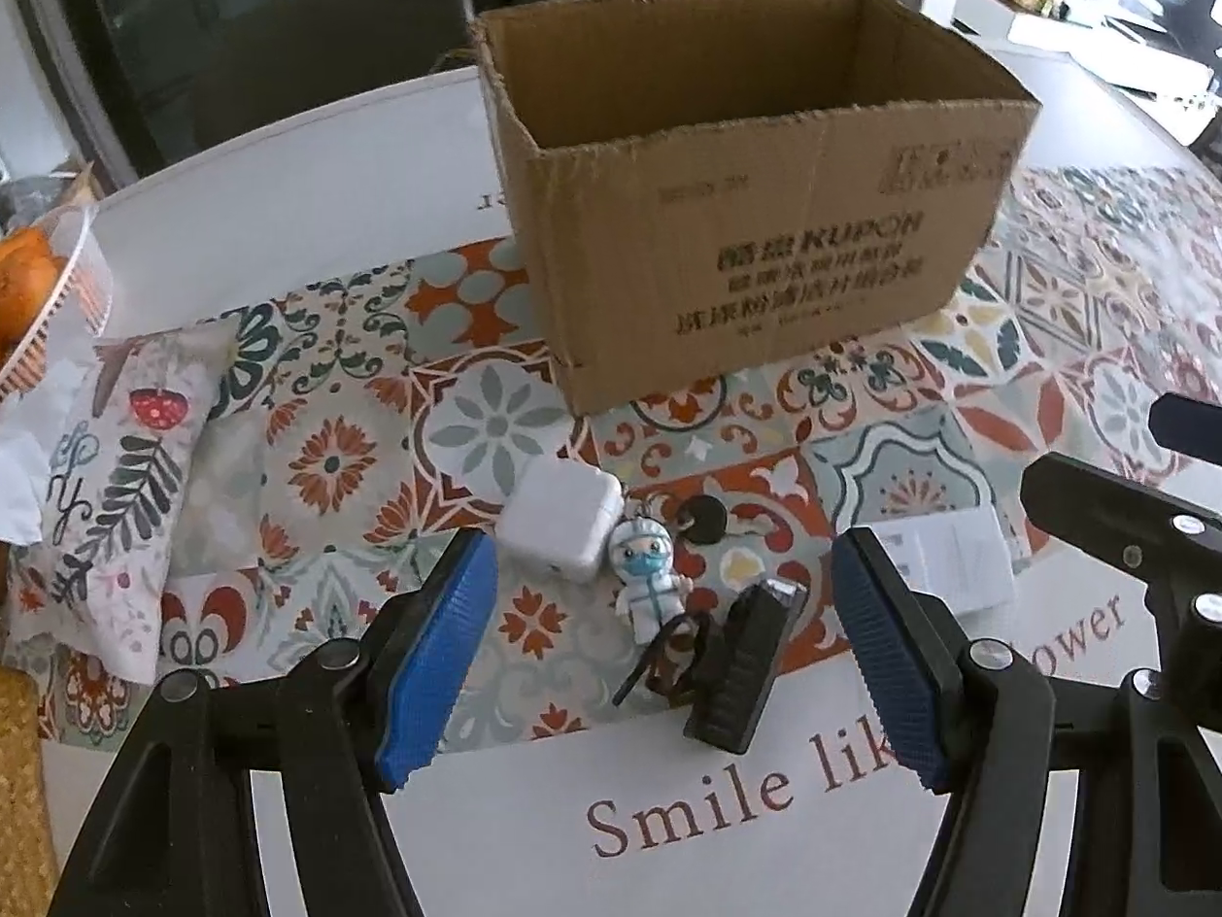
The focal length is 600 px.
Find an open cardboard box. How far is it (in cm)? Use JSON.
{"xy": [749, 182], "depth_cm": 19.9}
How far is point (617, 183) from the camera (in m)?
0.181
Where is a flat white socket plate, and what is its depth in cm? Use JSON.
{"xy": [948, 560], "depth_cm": 23.5}
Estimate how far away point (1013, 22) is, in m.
1.837
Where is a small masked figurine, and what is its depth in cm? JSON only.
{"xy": [649, 580], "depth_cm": 22.9}
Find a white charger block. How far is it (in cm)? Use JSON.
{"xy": [561, 519], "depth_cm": 23.4}
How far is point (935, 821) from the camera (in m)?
0.181
